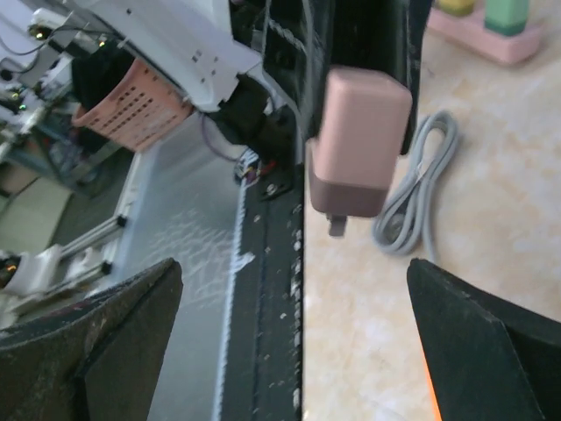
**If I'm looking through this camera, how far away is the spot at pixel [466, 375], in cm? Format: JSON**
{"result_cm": 9.3}

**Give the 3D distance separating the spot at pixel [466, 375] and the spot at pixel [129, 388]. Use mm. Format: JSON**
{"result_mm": 89}

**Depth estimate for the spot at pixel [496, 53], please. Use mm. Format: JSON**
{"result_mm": 409}

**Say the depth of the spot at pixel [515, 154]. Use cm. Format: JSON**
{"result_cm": 36.6}

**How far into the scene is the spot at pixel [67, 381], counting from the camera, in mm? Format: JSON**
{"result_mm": 78}

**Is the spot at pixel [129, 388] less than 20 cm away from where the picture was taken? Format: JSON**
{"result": true}

